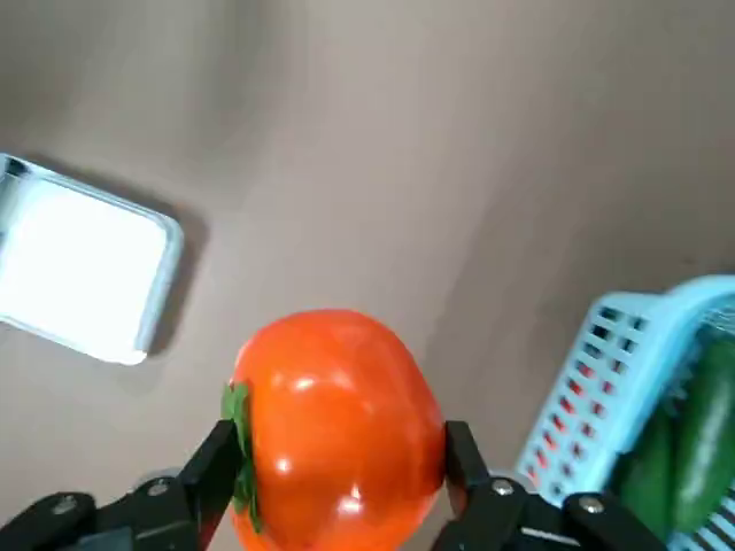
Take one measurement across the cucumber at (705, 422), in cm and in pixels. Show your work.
True size ~ 14.7 cm
Opposite edges: (702, 524), (709, 345)
Size in the image = sqrt((709 - 702)**2 + (524 - 345)**2) = 179 px
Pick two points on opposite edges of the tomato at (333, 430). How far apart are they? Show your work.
True size ~ 5.7 cm
Opposite edges: (250, 430), (442, 430)
Size in the image = 442 - 250 = 192 px
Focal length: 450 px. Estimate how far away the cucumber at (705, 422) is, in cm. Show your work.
Distance = focal length * true size / size in the image = 450 * 14.7 / 179 = 37.0 cm
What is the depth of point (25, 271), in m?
0.398
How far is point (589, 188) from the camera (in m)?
0.390
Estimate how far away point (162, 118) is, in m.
0.413
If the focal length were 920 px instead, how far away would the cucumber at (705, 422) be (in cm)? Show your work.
Distance = focal length * true size / size in the image = 920 * 14.7 / 179 = 75.6 cm
